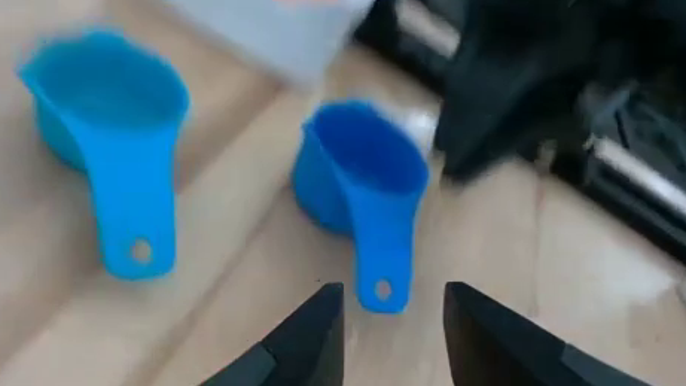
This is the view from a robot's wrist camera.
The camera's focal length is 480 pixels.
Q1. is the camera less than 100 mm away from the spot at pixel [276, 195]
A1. nope

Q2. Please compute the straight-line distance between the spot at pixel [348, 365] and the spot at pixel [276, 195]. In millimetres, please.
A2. 111 mm

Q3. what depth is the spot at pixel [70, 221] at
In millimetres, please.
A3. 223 mm

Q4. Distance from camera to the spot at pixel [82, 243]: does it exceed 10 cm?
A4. yep

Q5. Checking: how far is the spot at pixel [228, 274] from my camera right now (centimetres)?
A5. 24.1 cm

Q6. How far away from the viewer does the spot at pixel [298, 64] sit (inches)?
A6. 14.3 in

